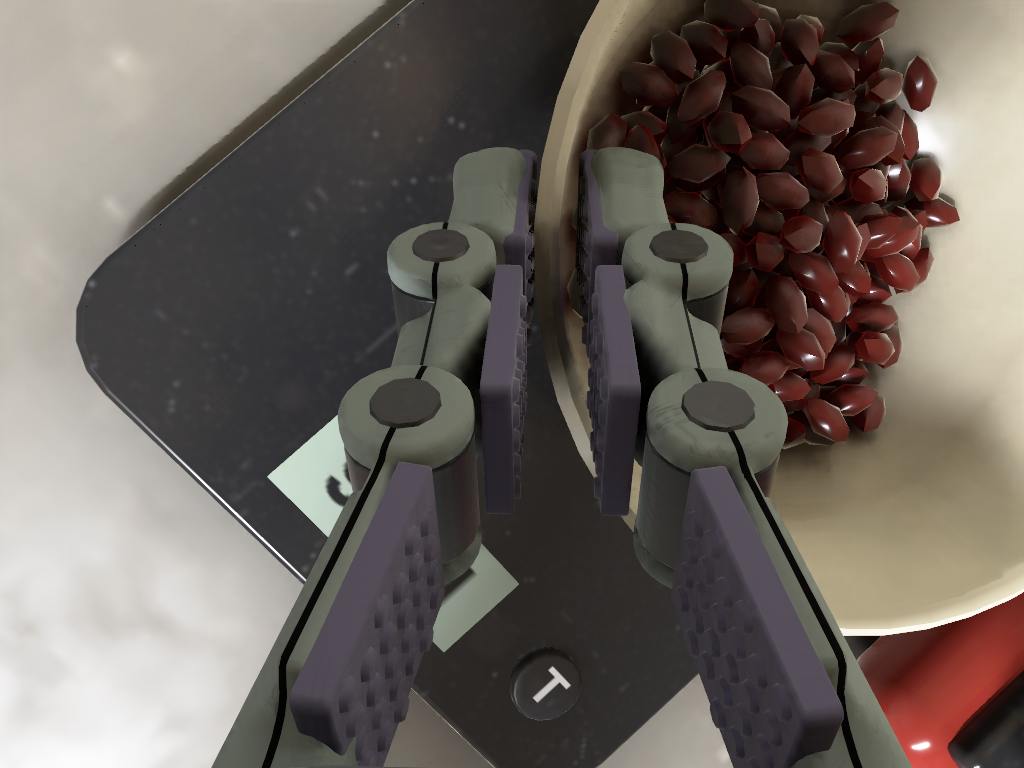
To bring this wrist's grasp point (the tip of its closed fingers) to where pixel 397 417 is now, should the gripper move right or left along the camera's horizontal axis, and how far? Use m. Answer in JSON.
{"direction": "left", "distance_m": 0.019}

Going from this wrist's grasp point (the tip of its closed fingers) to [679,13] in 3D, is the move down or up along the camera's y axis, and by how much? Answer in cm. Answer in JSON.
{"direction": "up", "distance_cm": 5.2}

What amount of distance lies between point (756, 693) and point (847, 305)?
128 mm

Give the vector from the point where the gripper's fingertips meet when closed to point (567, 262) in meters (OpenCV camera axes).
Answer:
(0.004, -0.005, 0.033)

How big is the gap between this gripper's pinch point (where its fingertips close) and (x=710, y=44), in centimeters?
6.0

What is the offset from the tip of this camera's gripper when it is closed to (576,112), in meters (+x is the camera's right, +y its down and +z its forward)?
(0.002, -0.021, -0.010)

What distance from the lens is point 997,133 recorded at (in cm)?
19.3

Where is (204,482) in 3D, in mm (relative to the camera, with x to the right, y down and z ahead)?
(-66, 21, 190)

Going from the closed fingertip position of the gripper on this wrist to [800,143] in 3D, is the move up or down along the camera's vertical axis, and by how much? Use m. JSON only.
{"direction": "up", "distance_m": 0.028}

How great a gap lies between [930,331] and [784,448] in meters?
0.047

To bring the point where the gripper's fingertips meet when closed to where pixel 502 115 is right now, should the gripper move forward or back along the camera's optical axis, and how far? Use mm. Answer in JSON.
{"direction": "forward", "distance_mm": 52}

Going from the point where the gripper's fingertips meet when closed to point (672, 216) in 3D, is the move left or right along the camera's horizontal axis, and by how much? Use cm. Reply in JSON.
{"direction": "right", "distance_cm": 2.4}

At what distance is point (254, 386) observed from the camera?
0.619ft

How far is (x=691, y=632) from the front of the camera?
0.315 feet

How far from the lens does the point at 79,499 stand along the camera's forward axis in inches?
7.92

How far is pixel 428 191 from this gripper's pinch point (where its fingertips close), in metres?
0.062

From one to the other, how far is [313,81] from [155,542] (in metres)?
0.112

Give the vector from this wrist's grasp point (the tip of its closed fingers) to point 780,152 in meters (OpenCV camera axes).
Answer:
(0.043, -0.025, 0.028)

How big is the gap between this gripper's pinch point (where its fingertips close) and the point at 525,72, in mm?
71

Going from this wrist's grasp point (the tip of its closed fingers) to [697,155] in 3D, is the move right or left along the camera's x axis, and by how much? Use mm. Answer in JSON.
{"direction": "right", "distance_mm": 27}
